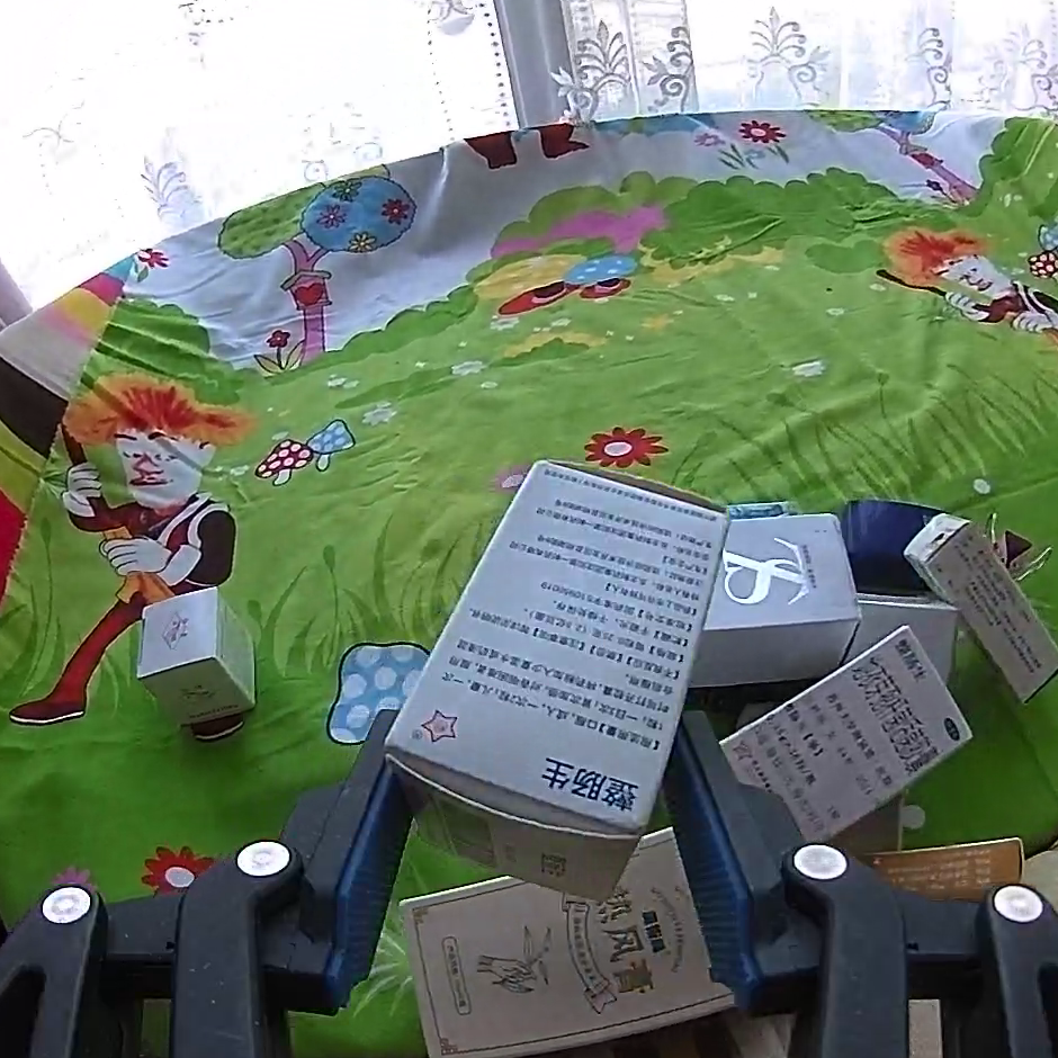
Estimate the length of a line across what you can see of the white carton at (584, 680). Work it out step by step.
Physical span ≈ 3.8 cm
Opposite edges: (440, 636), (680, 710)
Span in the image = √((680 − 440)² + (710 − 636)²) = 251 px
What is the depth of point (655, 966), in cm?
14.8
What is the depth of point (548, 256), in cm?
52.1
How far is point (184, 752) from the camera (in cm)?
27.3
